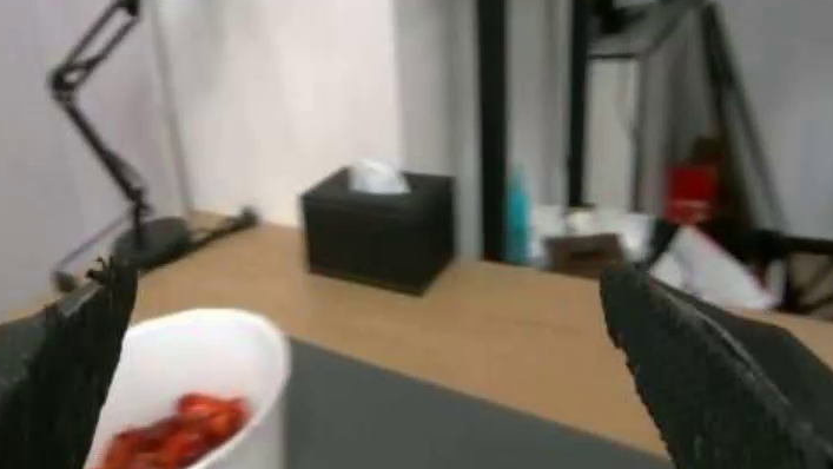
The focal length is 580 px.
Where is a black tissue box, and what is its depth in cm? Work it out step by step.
Position in the image: (382, 240)
Opposite edges: (304, 225), (452, 236)
Span in the image = √((452 − 304)² + (236 − 225)²) = 148 px
Real span ≈ 21.9 cm
Distance from the camera = focal length × real span / span in the image = 580 × 21.9 / 148 = 85.8 cm
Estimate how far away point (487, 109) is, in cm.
93.7
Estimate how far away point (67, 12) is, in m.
1.328
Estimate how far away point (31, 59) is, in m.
1.405
